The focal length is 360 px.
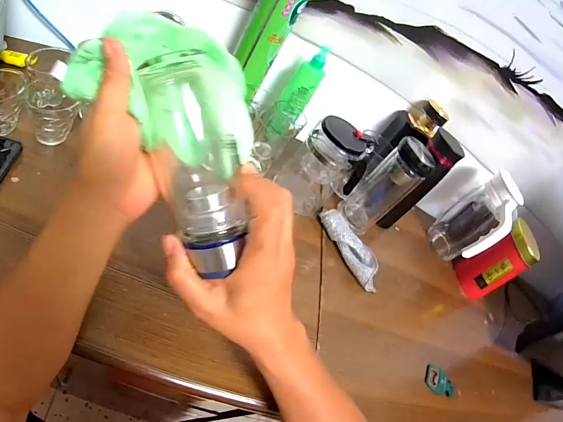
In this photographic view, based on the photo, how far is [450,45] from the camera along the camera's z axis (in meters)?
0.52

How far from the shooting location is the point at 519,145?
2.203 ft

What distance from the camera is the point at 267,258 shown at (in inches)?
10.43

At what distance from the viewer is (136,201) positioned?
270 mm

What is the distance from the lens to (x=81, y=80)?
24.3 centimetres

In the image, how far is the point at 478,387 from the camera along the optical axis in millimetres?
576

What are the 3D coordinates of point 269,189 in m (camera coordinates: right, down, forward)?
(-0.009, -0.017, 0.280)

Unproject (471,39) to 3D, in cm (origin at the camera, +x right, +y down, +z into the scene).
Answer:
(34.3, -29.3, 49.8)

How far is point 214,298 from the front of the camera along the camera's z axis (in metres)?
0.28

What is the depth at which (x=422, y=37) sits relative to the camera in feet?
1.70

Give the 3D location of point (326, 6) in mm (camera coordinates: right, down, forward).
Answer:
(89, -325, 501)

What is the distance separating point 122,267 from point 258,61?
0.37m

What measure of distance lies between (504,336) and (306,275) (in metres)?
0.64

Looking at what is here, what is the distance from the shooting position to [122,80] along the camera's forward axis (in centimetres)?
22.8

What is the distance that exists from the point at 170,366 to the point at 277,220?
0.21 m
